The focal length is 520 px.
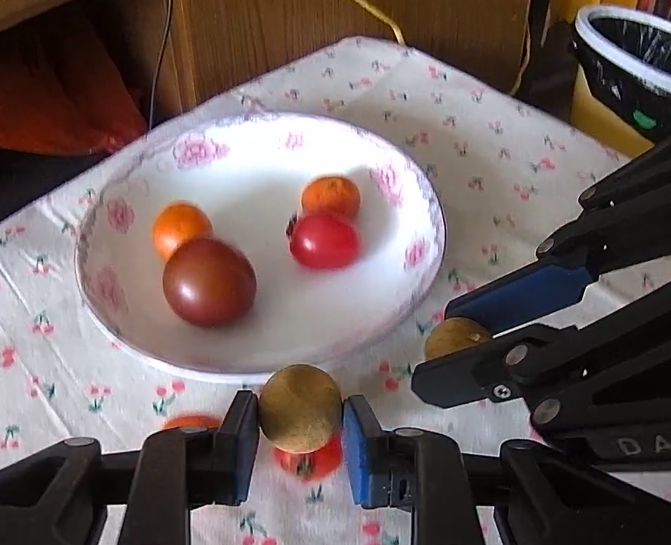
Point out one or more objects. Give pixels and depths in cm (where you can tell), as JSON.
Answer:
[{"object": "white flowered plate", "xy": [409, 261], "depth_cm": 25.3}, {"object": "loose orange", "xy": [189, 422]}, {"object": "brown round fruit", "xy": [300, 409], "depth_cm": 14.7}, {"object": "bright red tomato", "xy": [325, 242], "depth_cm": 24.7}, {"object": "dark red tomato", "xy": [210, 282], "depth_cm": 21.6}, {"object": "black liner", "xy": [660, 66]}]

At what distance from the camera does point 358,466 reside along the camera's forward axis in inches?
4.57

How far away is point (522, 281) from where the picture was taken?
0.546ft

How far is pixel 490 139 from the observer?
35.0 cm

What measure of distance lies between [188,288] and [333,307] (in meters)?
0.071

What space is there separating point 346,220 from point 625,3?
98.0cm

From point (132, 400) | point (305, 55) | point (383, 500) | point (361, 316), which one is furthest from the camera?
point (305, 55)

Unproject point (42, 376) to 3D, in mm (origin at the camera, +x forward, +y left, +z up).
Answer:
(219, 141, -50)

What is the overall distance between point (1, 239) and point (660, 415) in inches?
12.86

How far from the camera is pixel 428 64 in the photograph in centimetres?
40.9

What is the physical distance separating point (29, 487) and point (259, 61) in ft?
1.270

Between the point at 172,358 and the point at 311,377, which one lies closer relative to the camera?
the point at 311,377

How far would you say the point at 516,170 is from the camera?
0.330m

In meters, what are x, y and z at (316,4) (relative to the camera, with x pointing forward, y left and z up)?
(0.394, 0.013, 0.223)

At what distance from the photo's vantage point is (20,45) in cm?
37.8

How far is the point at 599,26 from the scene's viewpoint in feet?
1.913

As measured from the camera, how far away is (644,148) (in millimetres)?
516

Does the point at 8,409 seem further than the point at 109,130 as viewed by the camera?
No
